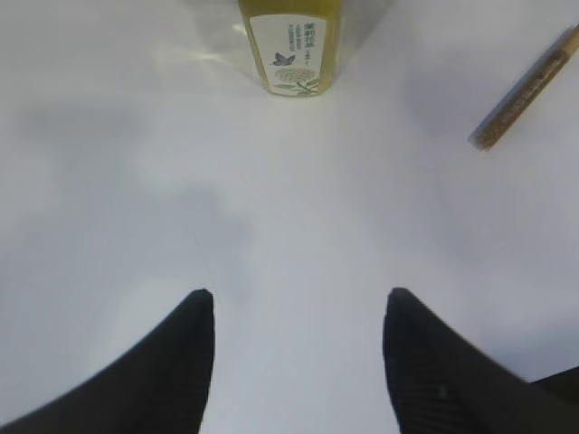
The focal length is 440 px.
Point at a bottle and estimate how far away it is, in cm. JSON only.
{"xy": [292, 33], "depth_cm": 25.9}
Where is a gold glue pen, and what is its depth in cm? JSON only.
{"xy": [499, 122], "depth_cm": 34.8}
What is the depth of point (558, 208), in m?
0.349
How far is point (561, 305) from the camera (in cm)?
34.0
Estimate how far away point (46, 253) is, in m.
0.361
